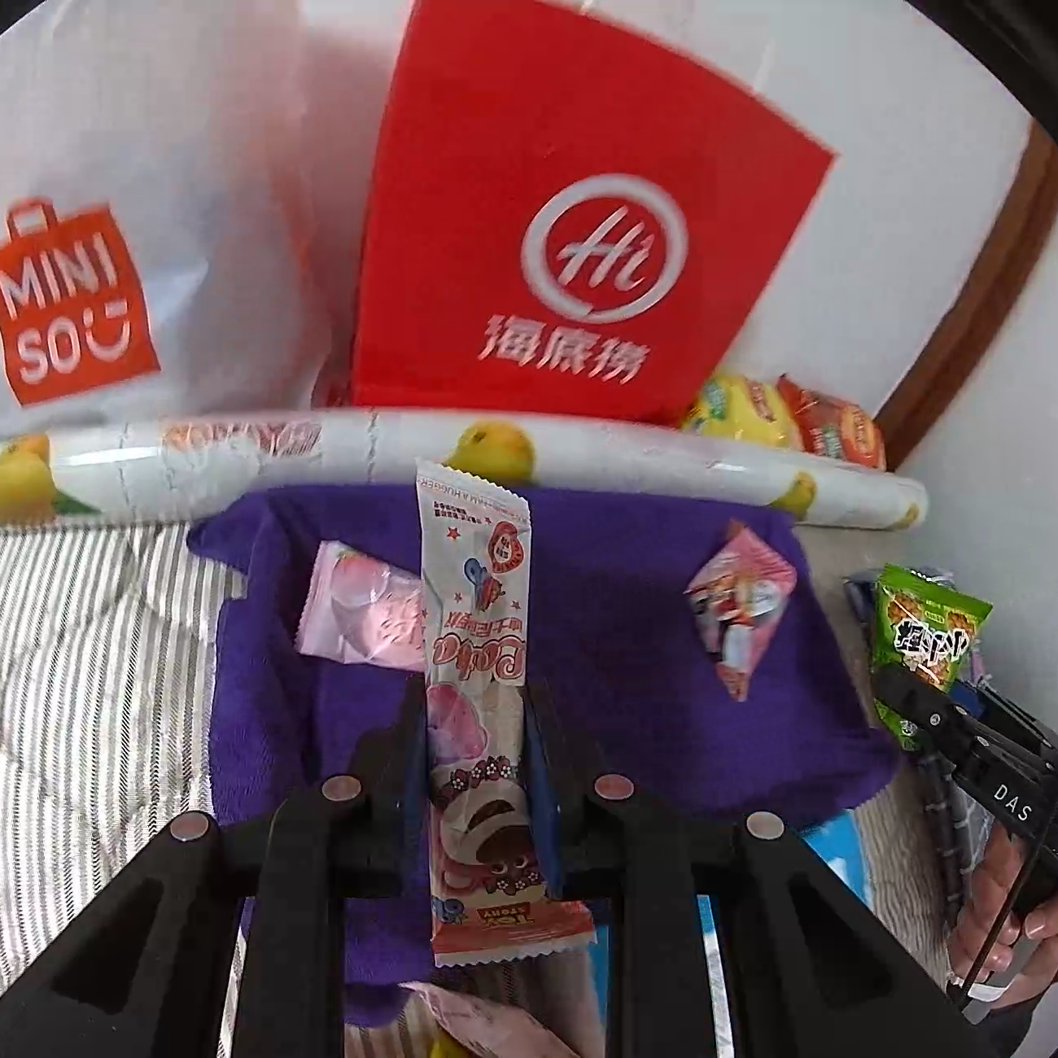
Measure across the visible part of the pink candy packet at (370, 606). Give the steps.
Physical size ≈ 4.6 cm
Edges: (357, 663), (382, 561)
Size in pixels = √((382 - 357)² + (663 - 561)²) = 105 px
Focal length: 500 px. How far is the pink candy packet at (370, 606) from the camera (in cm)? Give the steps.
Distance from the camera = focal length × physical size / size in pixels = 500 × 4.6 / 105 = 21.9 cm
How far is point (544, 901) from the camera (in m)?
0.10
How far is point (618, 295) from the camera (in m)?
0.22
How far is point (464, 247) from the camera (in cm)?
19.4
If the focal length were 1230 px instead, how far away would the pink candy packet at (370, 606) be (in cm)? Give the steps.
Distance from the camera = focal length × physical size / size in pixels = 1230 × 4.6 / 105 = 53.9 cm
